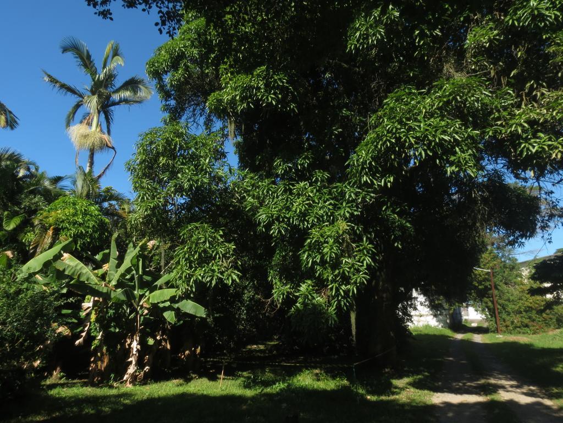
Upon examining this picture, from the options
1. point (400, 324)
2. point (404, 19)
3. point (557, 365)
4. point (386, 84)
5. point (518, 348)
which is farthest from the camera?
point (518, 348)

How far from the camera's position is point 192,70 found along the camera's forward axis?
1173cm

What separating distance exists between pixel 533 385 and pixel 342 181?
798cm

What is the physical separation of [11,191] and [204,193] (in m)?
8.75

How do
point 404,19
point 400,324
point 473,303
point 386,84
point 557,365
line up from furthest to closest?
point 473,303 > point 400,324 > point 557,365 > point 386,84 > point 404,19

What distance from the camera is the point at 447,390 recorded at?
1070 cm

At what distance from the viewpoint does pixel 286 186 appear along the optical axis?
29.2 feet

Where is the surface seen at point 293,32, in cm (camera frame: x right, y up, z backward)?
(29, 438, -971)

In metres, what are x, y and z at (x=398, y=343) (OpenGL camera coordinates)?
(4.92, -5.57, -16.69)

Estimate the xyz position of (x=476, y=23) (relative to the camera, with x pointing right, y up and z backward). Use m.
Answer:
(4.55, 4.38, -9.24)

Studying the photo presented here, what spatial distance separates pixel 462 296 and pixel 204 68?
15.0 metres

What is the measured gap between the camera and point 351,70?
426 inches

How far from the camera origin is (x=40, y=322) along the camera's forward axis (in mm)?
7320

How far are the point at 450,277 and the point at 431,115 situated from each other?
31.2 ft

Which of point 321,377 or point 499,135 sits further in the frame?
point 321,377

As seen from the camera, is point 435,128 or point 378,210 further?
point 378,210

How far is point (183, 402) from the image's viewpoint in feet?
27.8

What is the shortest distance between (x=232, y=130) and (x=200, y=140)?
2.59 meters

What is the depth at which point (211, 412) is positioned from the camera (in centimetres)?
779

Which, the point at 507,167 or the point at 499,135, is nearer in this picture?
the point at 499,135

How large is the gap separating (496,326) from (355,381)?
36.6m

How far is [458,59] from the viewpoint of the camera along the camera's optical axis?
977 cm

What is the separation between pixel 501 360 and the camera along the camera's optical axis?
54.6 ft
